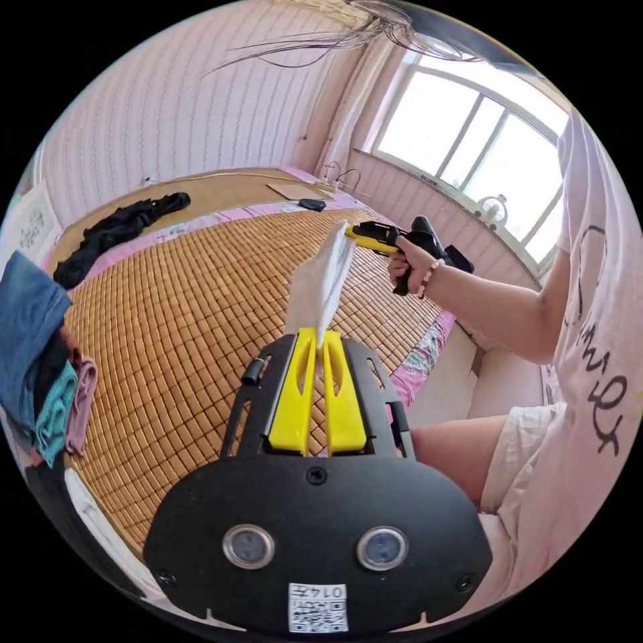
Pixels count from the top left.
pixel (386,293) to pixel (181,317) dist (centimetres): 60.2
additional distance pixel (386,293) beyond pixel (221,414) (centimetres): 32.6
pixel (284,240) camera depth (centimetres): 63.1
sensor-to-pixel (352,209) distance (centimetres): 102.2
